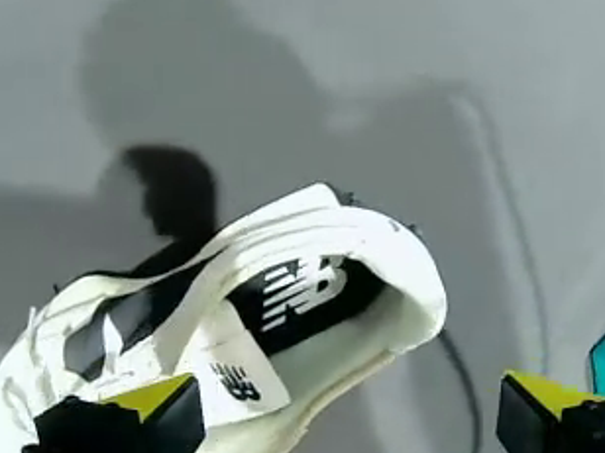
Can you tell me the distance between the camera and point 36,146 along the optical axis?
0.707 ft

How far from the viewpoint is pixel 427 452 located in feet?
1.00

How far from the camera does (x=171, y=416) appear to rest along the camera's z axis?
0.293 feet

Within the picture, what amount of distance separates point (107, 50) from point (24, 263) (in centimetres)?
14.0

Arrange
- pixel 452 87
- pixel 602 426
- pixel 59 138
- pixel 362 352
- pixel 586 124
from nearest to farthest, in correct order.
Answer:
pixel 602 426 < pixel 362 352 < pixel 59 138 < pixel 452 87 < pixel 586 124

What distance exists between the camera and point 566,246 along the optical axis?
1.021 ft

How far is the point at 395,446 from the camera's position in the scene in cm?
29.5

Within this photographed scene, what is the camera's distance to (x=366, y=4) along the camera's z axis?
0.817 ft

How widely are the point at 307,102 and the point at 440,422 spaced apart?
267mm

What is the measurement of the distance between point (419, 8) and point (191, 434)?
28.5 centimetres

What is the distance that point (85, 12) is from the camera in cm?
21.2

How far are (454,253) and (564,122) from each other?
0.516 feet

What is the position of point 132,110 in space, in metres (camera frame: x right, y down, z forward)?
(-0.102, -0.068, 0.227)

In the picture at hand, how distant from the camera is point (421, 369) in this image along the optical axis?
0.953ft

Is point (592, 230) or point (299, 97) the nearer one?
point (299, 97)

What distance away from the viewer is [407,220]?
274 millimetres

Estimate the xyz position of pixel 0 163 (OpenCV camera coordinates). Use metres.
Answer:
(-0.191, -0.039, 0.210)

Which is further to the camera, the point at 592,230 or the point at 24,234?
the point at 592,230

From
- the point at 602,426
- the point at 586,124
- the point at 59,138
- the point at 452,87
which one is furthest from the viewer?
the point at 586,124

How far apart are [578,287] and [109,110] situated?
402 millimetres

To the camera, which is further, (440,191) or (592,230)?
(592,230)

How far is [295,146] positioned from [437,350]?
0.18 meters

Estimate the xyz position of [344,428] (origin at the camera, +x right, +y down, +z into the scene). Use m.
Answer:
(0.028, 0.150, 0.282)
